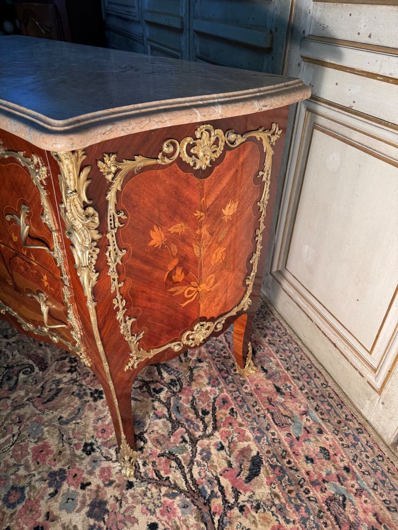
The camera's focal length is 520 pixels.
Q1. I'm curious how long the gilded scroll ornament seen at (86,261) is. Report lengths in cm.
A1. 67 cm.

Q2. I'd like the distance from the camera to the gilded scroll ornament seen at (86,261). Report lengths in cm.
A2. 111 cm.

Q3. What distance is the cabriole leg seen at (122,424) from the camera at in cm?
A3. 144 cm.

